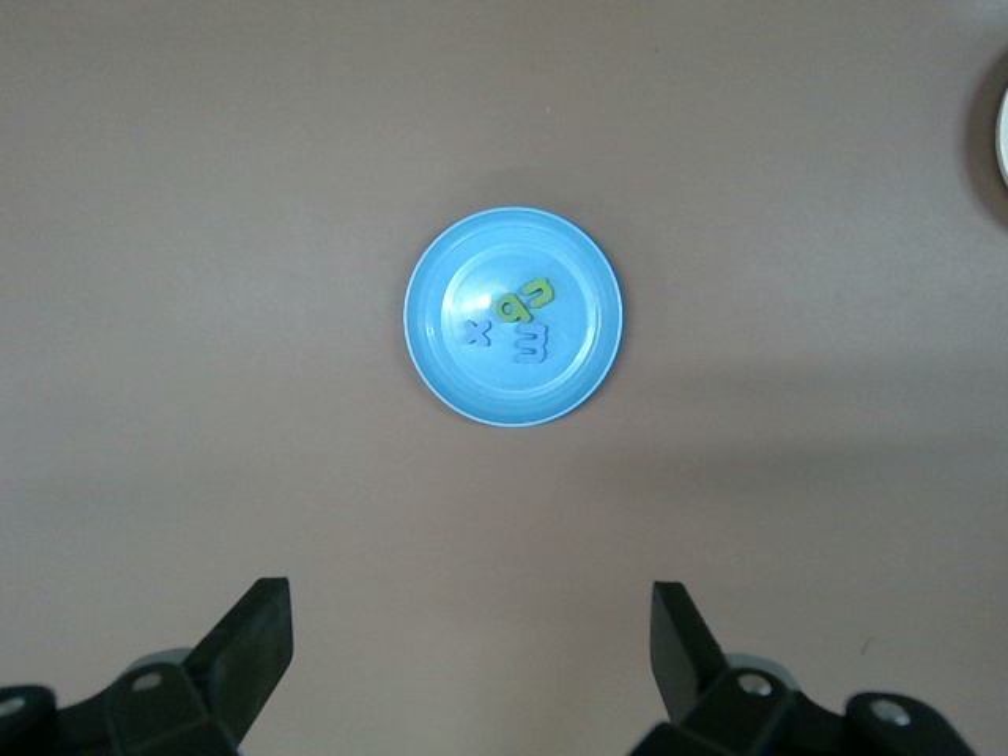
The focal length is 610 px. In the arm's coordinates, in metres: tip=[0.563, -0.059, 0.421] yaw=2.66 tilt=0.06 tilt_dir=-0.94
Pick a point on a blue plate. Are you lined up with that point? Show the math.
Blue plate: pixel (512, 314)
Going straight down, the gripper lands at: (521, 424)
Gap right in the image ≈ -0.007 m
Gap up in the image ≈ 0.102 m
Image right, in the arm's axes = (cos(yaw), sin(yaw)) = (cos(2.66), sin(2.66)) = (-0.886, 0.463)
Image up, in the arm's axes = (-sin(yaw), cos(yaw)) = (-0.463, -0.886)
Move = gap right × image right + gap up × image up = -0.007 × (-0.886, 0.463) + 0.102 × (-0.463, -0.886) = (-0.041, -0.094) m
Goal = tip + move = (0.563, -0.059) + (-0.041, -0.094) = (0.522, -0.153) m
Length of the move = √((-0.041)² + (-0.094)²) = 0.103 m
Lined up (within 0.02 m)? 0.103 ≥ 0.02, so no
